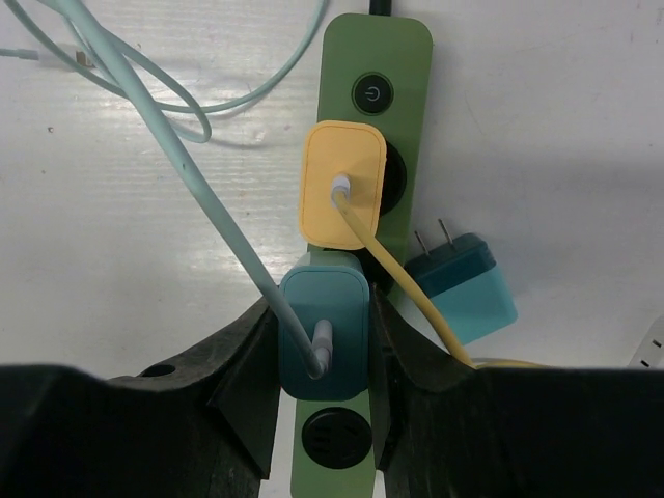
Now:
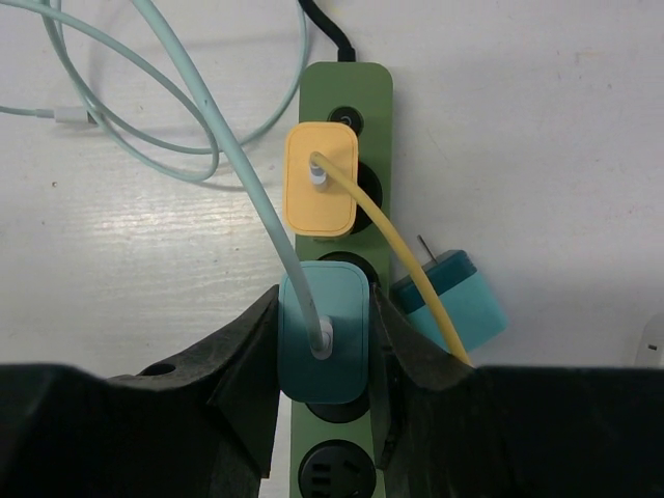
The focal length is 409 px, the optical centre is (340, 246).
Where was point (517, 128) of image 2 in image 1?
[568, 100]
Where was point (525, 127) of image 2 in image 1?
[578, 100]
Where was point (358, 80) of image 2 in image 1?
[392, 41]
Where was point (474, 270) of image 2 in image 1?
[493, 264]
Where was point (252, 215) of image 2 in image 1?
[264, 179]
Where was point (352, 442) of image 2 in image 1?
[351, 410]
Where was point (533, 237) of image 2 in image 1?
[561, 224]
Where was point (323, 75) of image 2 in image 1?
[350, 32]
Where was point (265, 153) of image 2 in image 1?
[279, 106]
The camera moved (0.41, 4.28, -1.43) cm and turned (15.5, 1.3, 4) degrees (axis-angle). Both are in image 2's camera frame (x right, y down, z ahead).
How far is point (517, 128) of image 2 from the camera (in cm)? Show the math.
Same point in image 1: (568, 100)
Lens distortion: small
With the camera's turn undone = (568, 100) rotated by (-15.5, -1.3, -4) degrees = (537, 203)
Shift in y = 203 - 128 = 75 px
Pixels from centre = 203 - 246 = -43 px
Depth = (focal length * move down - pixels from centre * move ahead) / shift = (409 * 4.28 - (-43) * (-1.43)) / 75 = (1750.52 - 61.49) / 75 = 1689.03 / 75 = 22.5 cm
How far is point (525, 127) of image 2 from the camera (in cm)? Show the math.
Same point in image 1: (578, 100)
Lens distortion: small
With the camera's turn undone = (578, 100) rotated by (-15.5, -1.3, -4) degrees = (546, 203)
Shift in y = 203 - 127 = 76 px
Pixels from centre = 203 - 246 = -43 px
Depth = (focal length * move down - pixels from centre * move ahead) / shift = (409 * 4.28 - (-43) * (-1.43)) / 76 = (1750.52 - 61.49) / 76 = 1689.03 / 76 = 22.2 cm
